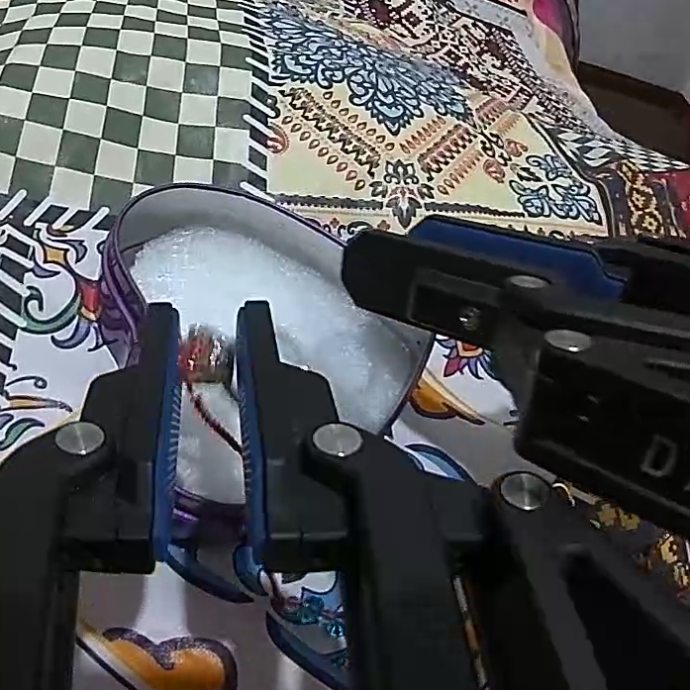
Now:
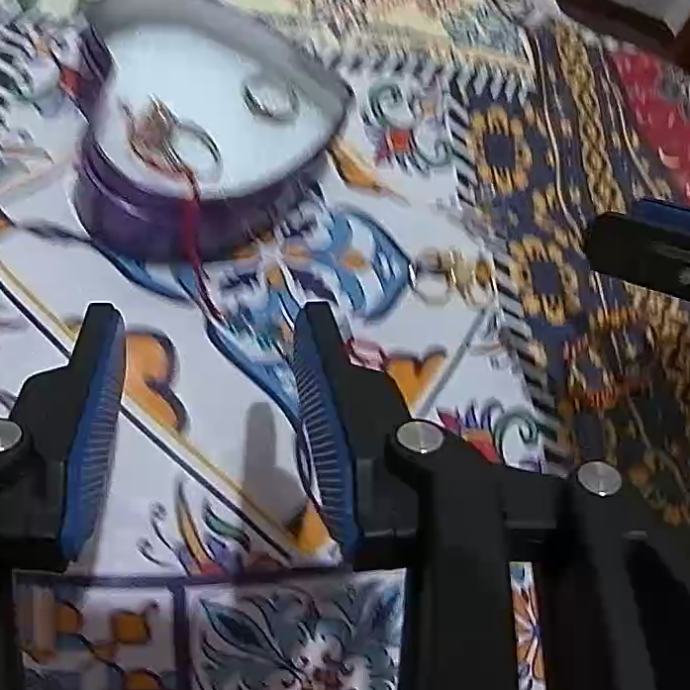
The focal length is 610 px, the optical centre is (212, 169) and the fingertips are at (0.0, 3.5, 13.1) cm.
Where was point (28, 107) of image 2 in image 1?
[41, 339]
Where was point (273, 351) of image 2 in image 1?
[339, 638]
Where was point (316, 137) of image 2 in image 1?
[394, 391]
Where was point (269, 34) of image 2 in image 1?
[335, 242]
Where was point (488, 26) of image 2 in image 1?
[558, 183]
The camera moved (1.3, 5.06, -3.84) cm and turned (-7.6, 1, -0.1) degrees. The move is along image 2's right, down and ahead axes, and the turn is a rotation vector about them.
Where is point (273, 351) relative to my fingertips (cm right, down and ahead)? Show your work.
Match in image 1: (339, 638)
Lens distortion: too large to triangulate
Depth ≈ 17.3 cm
Right of the camera ≈ 1.8 cm
Down from the camera ≈ 5.4 cm
From the fingertips = (right, down, depth) − fingertips = (1.8, 5.4, 17.3) − (0.0, 3.5, 13.1) = (1.8, 1.9, 4.2) cm
Between the fingers? no
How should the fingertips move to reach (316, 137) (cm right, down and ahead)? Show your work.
Match in image 1: (394, 391)
Lens distortion: too large to triangulate
Depth ≈ 19.7 cm
Right of the camera = (x − centre x) × depth / focal length = (316 − 212) × 19.7 / 610 = 3.4 cm
Down from the camera = (y − centre y) × depth / focal length = (137 − 169) × 19.7 / 610 = -1.0 cm
From the fingertips = (right, down, depth) − fingertips = (3.4, -1.0, 19.7) − (0.0, 3.5, 13.1) = (3.4, -4.5, 6.6) cm
Between the fingers? no
